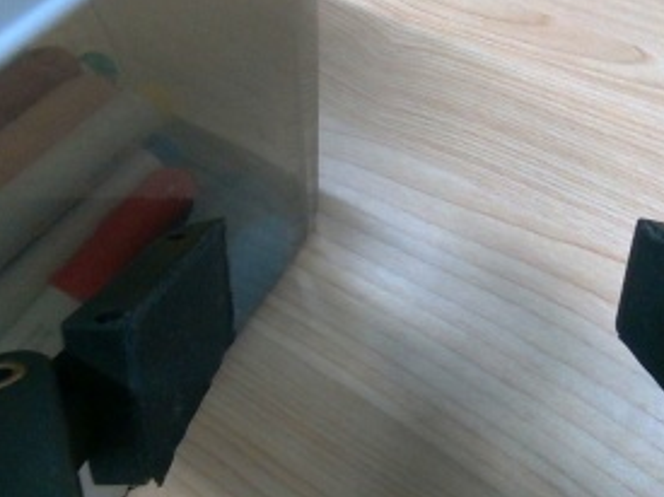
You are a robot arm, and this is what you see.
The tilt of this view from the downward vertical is 29°.
